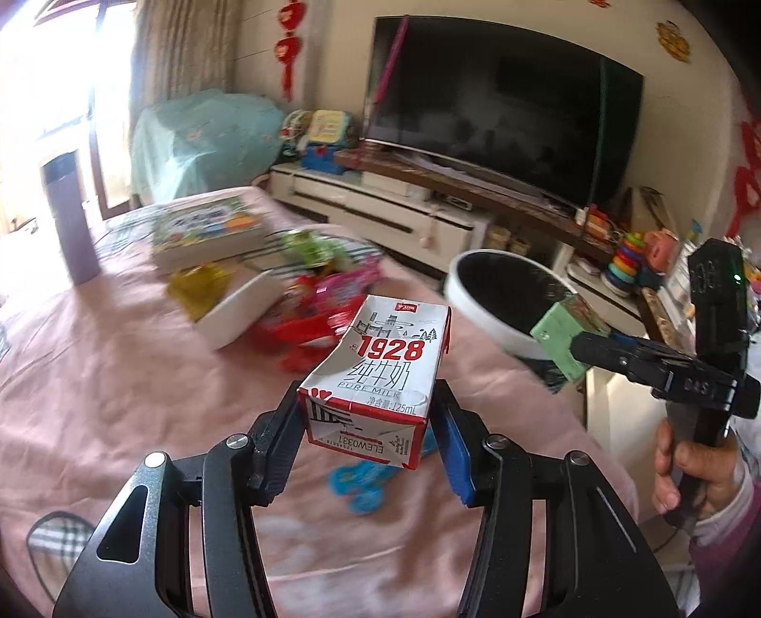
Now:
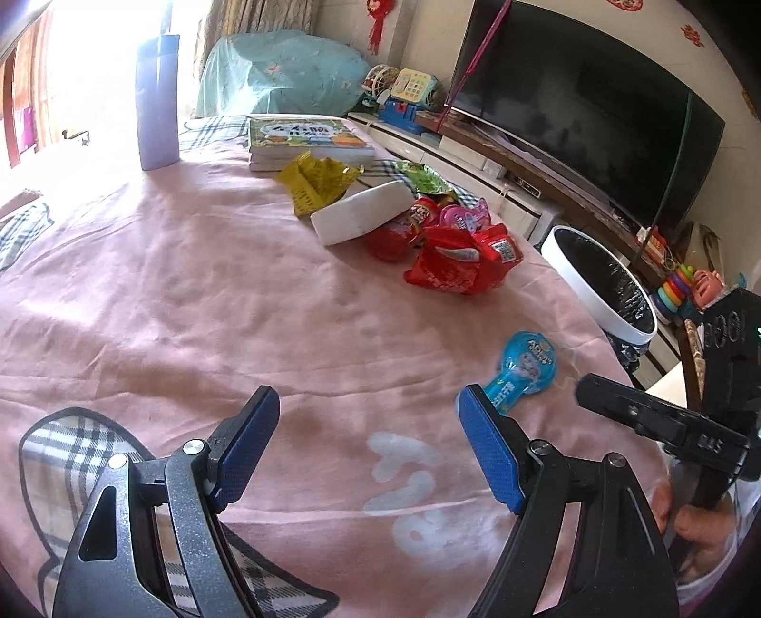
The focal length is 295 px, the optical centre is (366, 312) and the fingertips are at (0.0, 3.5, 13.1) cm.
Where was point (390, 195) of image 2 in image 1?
[256, 292]
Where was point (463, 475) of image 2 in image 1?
[341, 545]
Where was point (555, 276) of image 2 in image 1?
[455, 317]
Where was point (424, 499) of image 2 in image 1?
[308, 567]
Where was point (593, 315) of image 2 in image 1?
[503, 346]
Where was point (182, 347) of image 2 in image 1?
[117, 460]
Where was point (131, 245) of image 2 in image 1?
[70, 371]
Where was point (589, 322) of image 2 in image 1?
[498, 355]
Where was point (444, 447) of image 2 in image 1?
[320, 524]
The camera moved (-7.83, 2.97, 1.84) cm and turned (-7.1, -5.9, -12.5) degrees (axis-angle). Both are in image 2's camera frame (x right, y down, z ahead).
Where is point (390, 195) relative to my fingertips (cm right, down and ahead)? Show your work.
Same point in image 1: (256, 292)
Lens distortion: too large to triangulate
Depth ≈ 21.8 cm
Right of the camera ≈ 1.9 cm
Down from the camera ≈ -9.2 cm
From the fingertips = (right, down, depth) − fingertips = (1.9, -9.2, 21.8) − (0.0, 3.5, 13.1) = (1.9, -12.7, 8.7) cm
Is that point where the fingertips would close? no
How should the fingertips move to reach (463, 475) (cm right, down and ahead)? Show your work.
Same point in image 1: (341, 545)
Lens distortion: too large to triangulate
Depth ≈ 13.1 cm
Right of the camera ≈ 5.1 cm
Down from the camera ≈ 8.5 cm
From the fingertips = (right, down, depth) − fingertips = (5.1, 8.5, 13.1) − (0.0, 3.5, 13.1) = (5.1, 5.0, 0.0) cm
Is that point where the fingertips would close? no
